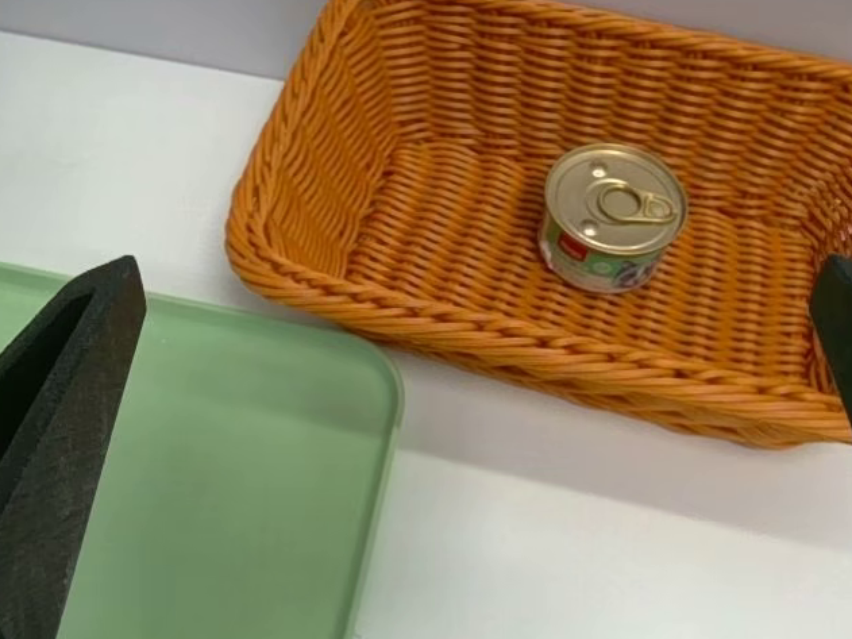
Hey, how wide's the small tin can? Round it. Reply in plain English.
The span of the small tin can from edge to edge is 6 cm.
